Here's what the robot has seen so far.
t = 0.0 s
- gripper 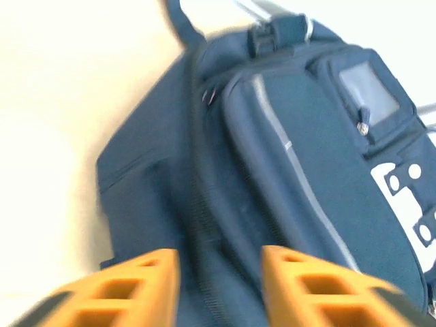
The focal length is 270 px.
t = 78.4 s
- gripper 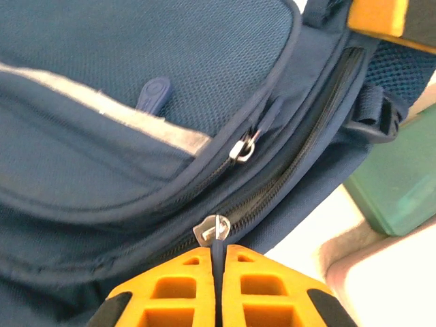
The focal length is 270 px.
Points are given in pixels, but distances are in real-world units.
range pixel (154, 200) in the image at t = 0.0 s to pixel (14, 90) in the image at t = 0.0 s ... 104 mm
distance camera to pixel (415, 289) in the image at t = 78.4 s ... 186 mm
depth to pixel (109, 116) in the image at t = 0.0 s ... 186 mm
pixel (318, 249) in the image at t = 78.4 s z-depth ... 215 mm
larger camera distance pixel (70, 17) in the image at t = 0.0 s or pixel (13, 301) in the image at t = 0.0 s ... pixel (70, 17) in the image at t = 0.0 s
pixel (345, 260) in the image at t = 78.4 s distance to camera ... 203 mm
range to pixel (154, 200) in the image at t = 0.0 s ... 150 mm
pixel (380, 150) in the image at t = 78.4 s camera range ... 212 mm
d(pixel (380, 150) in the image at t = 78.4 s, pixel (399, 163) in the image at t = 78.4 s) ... 18 mm
